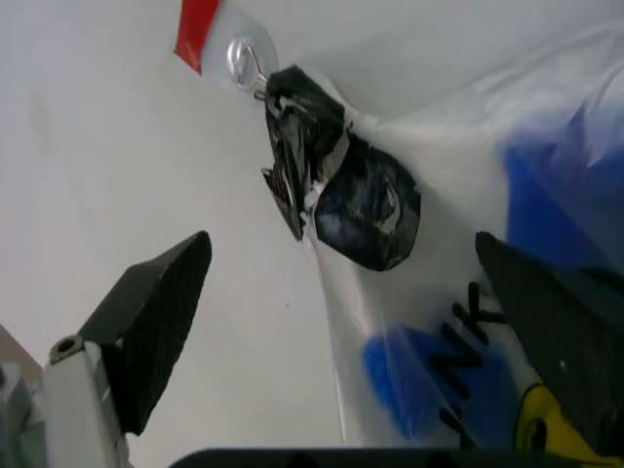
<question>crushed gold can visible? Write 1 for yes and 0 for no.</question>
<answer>0</answer>
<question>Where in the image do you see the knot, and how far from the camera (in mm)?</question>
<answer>(x=331, y=185), 166 millimetres</answer>
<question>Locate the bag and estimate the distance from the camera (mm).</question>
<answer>(x=439, y=196), 159 millimetres</answer>
